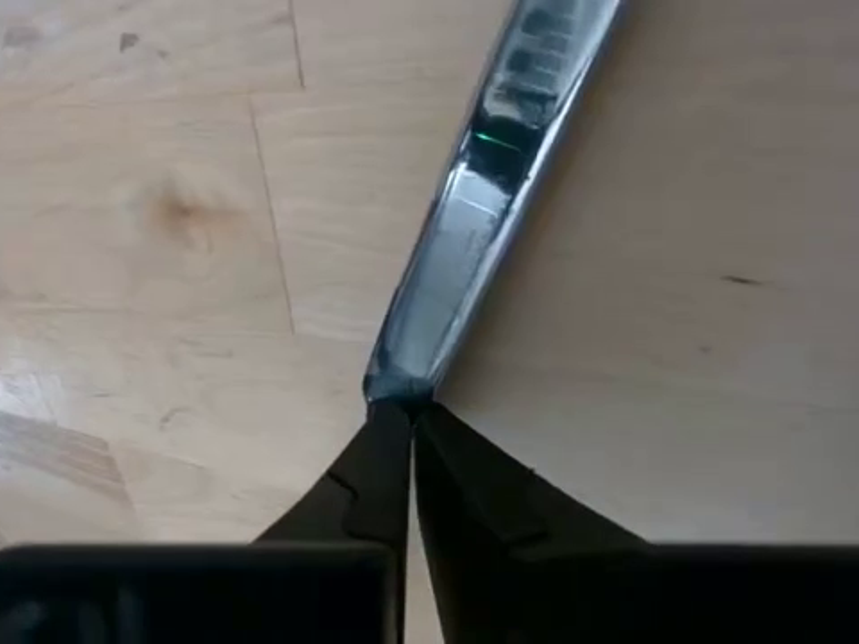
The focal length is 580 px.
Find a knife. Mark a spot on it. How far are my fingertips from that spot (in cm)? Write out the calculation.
Where the fingertips would meet: at (405, 426), depth ≈ 10.9 cm
Knife: at (494, 179), depth ≈ 8.9 cm
Forward = object depth - fingertip depth = 8.9 - 10.9 = -2.0 cm
Right of the fingertips ≈ 1.2 cm
Down from the fingertips ≈ -4.1 cm
Distance = √(forward² + right² + down²) = √((-2.0)² + 1.2² + (-4.1)²) = 4.7 cm
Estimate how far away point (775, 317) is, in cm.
8.6
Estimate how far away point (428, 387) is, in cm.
10.4
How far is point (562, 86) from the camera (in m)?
0.08
